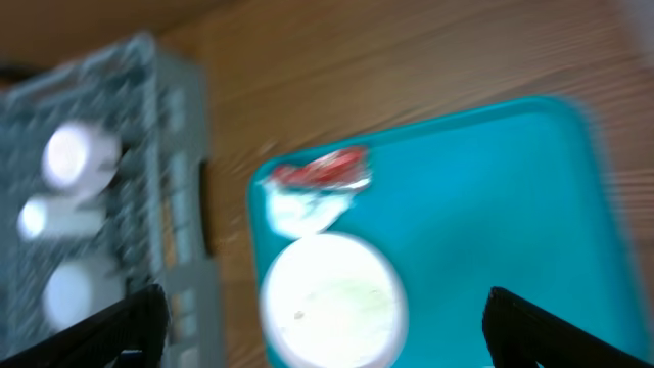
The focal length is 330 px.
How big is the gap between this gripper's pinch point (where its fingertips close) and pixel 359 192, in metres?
0.335

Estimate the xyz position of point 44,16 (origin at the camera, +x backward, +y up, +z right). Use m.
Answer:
(-0.558, 0.281, -0.474)

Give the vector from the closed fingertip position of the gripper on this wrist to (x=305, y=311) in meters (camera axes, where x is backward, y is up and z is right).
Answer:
(-0.345, -0.136, -0.025)

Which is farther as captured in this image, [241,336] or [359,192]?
[241,336]

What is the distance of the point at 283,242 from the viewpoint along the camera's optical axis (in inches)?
18.19

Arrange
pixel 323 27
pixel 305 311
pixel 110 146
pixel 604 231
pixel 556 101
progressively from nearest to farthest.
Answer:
pixel 604 231 → pixel 556 101 → pixel 305 311 → pixel 323 27 → pixel 110 146

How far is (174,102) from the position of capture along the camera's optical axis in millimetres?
479

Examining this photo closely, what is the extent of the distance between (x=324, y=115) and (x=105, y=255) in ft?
1.426

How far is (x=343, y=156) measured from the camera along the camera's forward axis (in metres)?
0.429

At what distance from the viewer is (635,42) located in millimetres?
340

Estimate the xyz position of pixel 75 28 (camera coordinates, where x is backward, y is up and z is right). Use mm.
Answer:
(-584, 275, -443)

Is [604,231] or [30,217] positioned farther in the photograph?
[30,217]

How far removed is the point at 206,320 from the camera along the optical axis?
0.451 m

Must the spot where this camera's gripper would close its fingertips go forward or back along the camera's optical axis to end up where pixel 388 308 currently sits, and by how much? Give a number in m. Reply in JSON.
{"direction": "forward", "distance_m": 0.303}

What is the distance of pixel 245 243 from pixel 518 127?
1.265ft

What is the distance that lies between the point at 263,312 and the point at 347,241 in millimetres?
163

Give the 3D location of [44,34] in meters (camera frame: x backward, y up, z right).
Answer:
(-0.594, 0.268, -0.506)

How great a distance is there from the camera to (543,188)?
35.6 cm

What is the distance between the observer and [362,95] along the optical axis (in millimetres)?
444

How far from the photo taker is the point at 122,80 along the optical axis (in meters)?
0.548

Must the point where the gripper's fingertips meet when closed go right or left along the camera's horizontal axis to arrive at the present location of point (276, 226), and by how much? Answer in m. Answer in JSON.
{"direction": "left", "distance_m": 0.067}

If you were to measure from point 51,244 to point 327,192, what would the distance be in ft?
1.832

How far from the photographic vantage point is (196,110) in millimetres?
515

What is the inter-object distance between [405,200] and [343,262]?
11.0cm

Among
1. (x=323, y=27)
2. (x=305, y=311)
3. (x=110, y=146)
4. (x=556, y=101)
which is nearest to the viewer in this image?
(x=556, y=101)

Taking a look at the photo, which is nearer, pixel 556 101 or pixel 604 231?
pixel 604 231

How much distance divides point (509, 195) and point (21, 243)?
85.4cm
